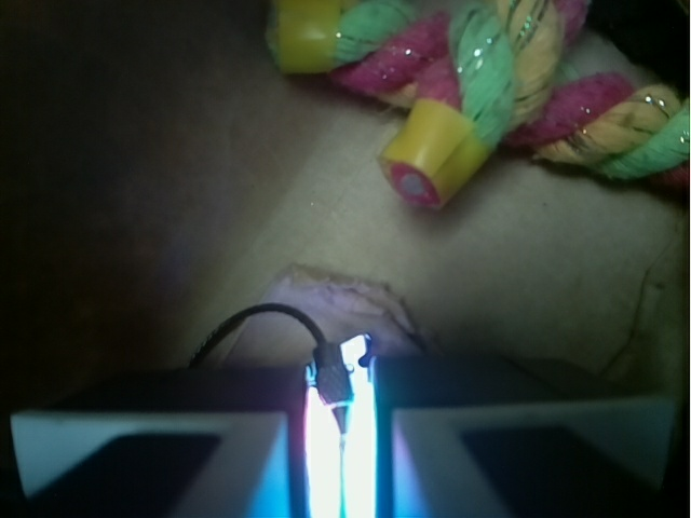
**What distance separates pixel (90,317) from the camera? Measure in cm.**
6 centimeters

**What distance separates pixel (628,226) from the camera? Measure in cm.**
6 centimeters

**What distance separates pixel (150,149) from the camera? Measure in cm.**
6 centimeters

**What distance separates pixel (647,198) from the camera? Measure in cm.**
6 centimeters

